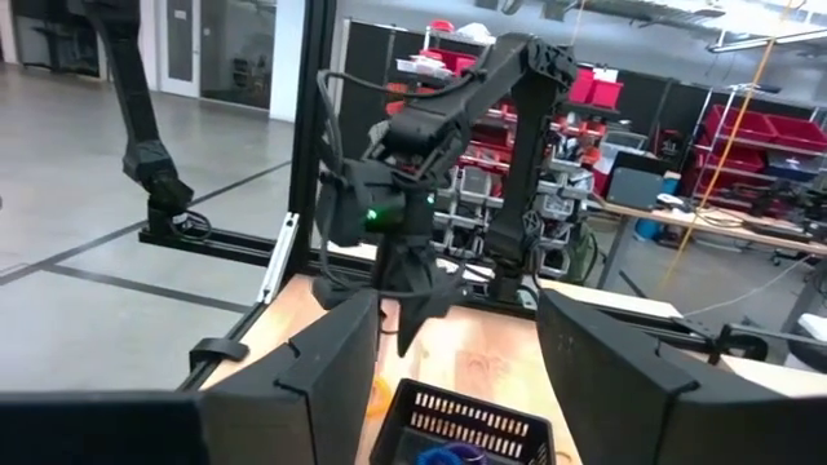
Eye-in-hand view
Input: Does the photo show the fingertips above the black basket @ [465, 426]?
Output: yes
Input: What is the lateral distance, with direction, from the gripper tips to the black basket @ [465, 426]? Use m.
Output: right 0.041 m
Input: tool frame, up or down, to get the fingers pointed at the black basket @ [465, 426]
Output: down
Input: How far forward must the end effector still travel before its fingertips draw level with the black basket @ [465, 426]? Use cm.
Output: about 23.8 cm
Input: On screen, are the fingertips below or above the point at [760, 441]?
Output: above
